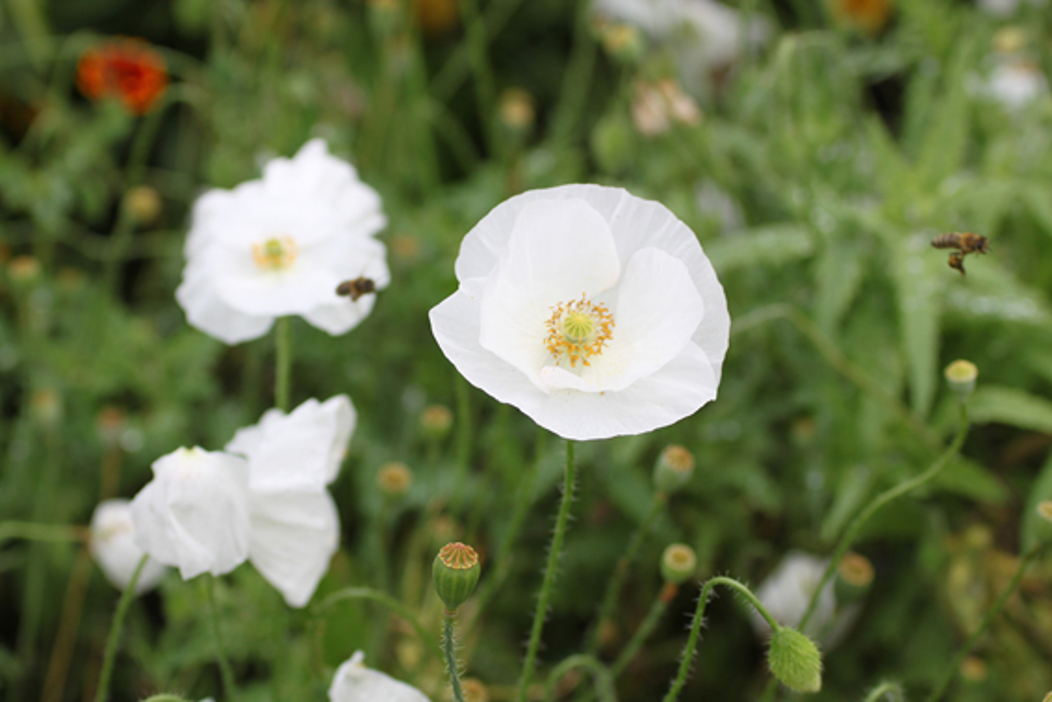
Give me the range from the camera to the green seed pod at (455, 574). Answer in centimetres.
36.9
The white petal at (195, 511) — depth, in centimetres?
39.2
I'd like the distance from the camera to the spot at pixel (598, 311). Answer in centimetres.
42.2
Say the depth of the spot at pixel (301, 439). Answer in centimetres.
41.4
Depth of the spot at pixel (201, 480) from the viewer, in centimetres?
39.2
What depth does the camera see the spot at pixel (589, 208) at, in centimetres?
39.6
